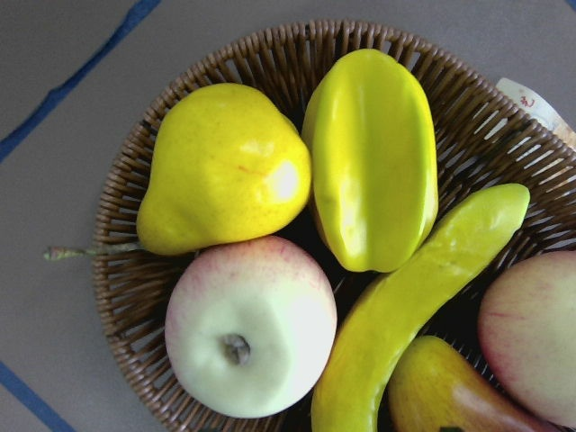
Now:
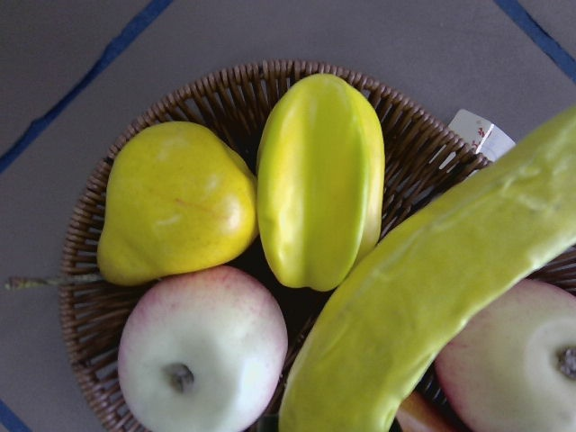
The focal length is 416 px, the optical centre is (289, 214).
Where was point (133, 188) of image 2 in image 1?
[185, 148]
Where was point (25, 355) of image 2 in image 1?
[49, 331]
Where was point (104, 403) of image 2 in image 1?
[141, 376]
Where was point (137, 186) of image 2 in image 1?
[189, 146]
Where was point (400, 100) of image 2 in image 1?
[454, 63]
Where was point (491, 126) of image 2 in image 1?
[534, 95]
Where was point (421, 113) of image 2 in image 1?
[475, 77]
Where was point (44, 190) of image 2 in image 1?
[67, 158]
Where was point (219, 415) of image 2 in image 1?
[275, 387]
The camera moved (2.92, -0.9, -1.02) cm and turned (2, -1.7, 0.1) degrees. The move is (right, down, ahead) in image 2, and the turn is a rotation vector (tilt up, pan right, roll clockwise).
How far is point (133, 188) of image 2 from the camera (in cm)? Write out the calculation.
Match in image 1: (185, 148)
Lens distortion: small
Corrected for the turn = (185, 148) rotated by (-2, 1.7, -0.1) degrees = (198, 163)
Disparity in x = 198 - 133 = 65 px
Pixels from centre = 198 - 289 = -91 px
Depth = (focal length · move right - pixels from centre · move ahead) / disparity = (416 · 2.92 - (-91) · (-1.02)) / 65 = (1214.72 - 92.82) / 65 = 1121.9 / 65 = 17.3 cm
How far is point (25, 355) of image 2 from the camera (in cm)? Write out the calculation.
Match in image 1: (49, 331)
Lens distortion: small
Corrected for the turn = (49, 331) rotated by (-2, 1.7, -0.1) degrees = (63, 345)
Disparity in x = 63 - 25 = 38 px
Pixels from centre = 63 - 289 = -226 px
Depth = (focal length · move right - pixels from centre · move ahead) / disparity = (416 · 2.92 - (-226) · (-1.02)) / 38 = (1214.72 - 230.52) / 38 = 984.2 / 38 = 25.9 cm
